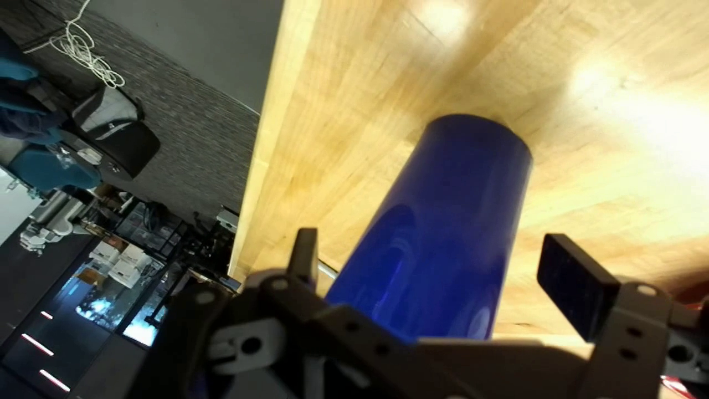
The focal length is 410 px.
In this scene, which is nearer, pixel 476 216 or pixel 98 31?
pixel 476 216

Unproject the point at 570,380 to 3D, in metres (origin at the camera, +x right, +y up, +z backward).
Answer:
(0.044, -0.037, -0.084)

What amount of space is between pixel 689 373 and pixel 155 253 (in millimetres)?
5608

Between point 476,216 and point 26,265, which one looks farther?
point 26,265

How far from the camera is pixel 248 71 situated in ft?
7.02

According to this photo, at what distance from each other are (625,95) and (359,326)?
150mm

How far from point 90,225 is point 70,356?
160.7 centimetres

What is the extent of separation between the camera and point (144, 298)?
4.82m

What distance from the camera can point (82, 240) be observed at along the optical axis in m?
5.26

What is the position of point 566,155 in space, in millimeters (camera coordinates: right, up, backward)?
(109, 23, -209)

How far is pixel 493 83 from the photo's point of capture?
0.628 feet

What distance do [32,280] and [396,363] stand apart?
20.938ft

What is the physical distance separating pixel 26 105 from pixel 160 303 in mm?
2481

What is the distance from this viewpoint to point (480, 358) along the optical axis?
0.295 feet

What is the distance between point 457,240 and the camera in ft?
0.56

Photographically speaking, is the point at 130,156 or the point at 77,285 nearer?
the point at 130,156

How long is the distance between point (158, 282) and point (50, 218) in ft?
5.91

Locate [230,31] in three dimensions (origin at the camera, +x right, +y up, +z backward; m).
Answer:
(-0.593, 0.796, -1.930)

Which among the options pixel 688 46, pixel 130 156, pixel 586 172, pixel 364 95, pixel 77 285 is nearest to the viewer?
pixel 688 46

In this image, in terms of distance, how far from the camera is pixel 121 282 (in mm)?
4918

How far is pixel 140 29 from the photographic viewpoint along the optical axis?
2270 mm

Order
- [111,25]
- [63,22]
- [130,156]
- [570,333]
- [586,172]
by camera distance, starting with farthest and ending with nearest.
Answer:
[130,156], [63,22], [111,25], [570,333], [586,172]

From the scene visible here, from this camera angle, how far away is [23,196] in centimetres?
492.0
